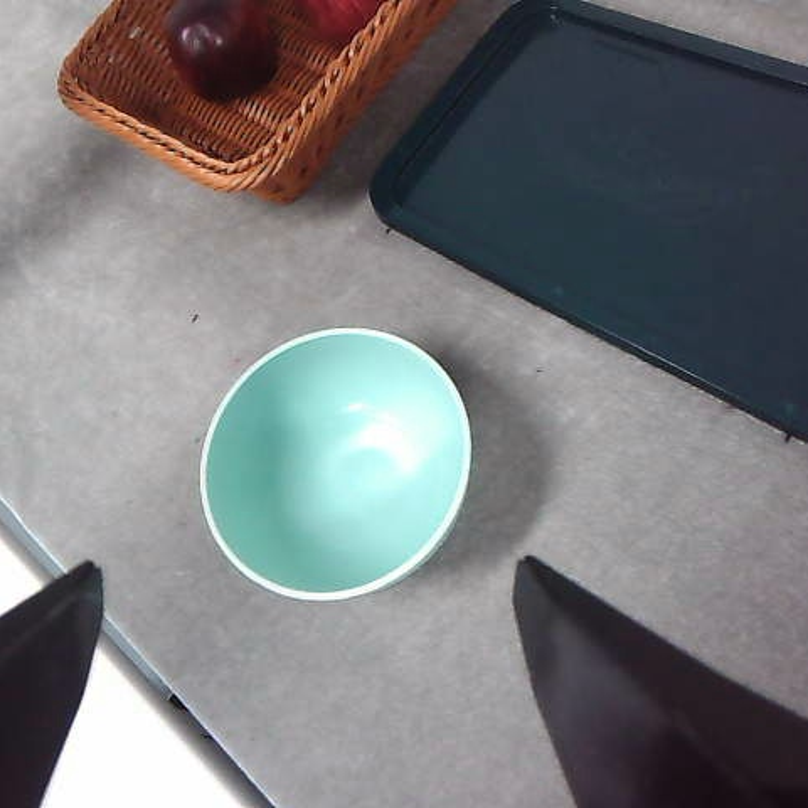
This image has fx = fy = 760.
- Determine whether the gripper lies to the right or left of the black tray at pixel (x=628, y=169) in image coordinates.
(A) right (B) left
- (B) left
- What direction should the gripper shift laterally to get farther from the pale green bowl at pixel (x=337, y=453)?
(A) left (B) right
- (A) left
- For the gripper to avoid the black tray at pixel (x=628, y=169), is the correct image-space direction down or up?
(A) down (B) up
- (A) down
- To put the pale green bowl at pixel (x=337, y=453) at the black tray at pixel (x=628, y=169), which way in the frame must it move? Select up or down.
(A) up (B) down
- (A) up
